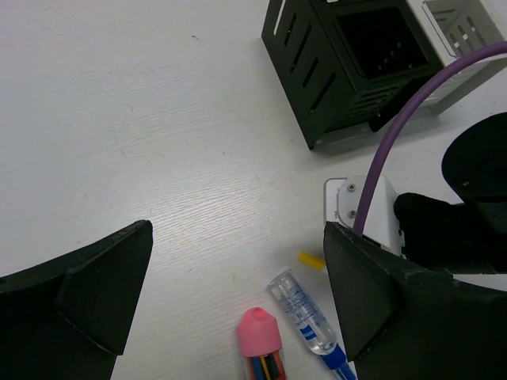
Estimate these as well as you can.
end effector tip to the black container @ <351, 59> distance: 23 centimetres
